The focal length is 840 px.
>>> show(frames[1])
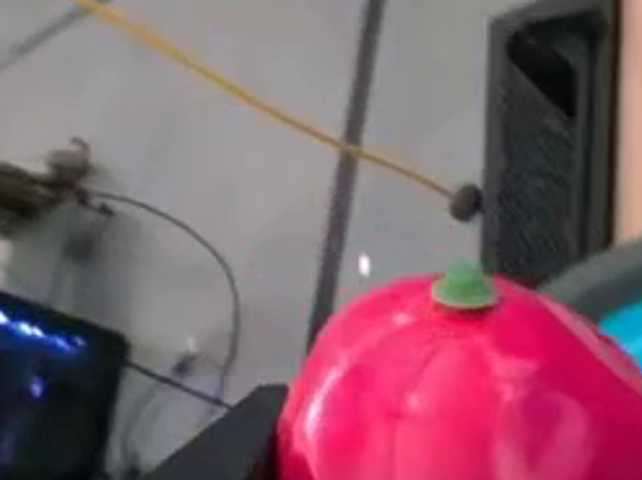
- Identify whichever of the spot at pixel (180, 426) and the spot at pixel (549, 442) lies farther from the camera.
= spot at pixel (180, 426)
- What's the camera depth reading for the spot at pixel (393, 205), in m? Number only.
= 2.0
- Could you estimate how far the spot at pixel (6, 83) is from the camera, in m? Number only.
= 4.3
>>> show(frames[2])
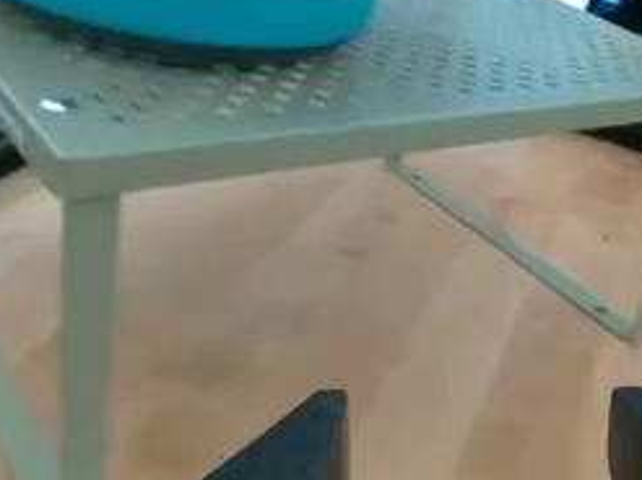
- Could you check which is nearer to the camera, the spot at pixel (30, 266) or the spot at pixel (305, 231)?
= spot at pixel (30, 266)
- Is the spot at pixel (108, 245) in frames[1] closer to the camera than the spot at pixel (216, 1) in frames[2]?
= nope
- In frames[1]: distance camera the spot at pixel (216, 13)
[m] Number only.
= 3.0
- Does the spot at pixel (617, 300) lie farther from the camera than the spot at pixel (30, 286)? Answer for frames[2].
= yep
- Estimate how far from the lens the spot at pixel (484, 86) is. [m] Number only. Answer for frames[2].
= 0.3
